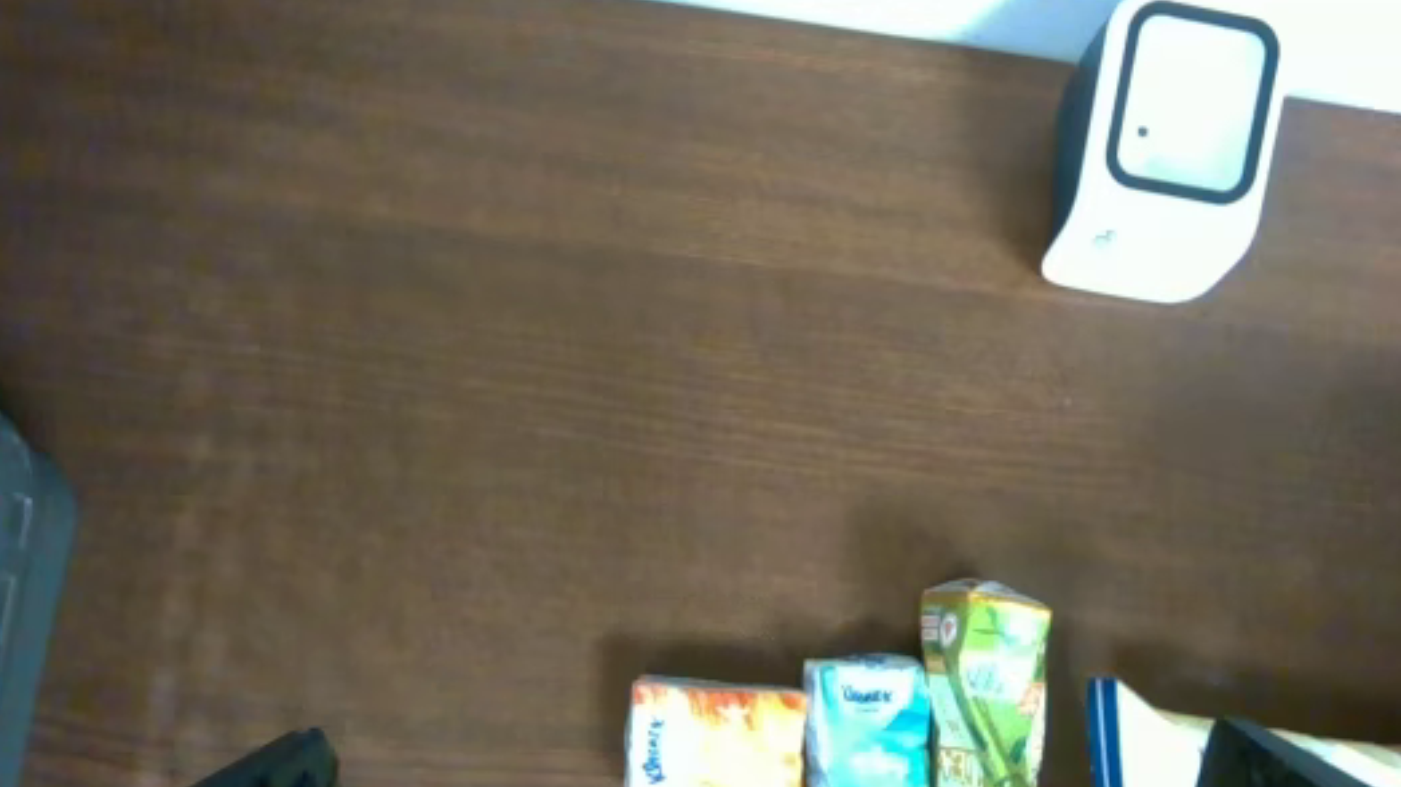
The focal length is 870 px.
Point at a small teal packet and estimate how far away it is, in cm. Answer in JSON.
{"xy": [866, 732], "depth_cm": 36.8}
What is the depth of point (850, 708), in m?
0.369
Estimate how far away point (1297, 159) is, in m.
0.495
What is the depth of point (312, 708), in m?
0.378
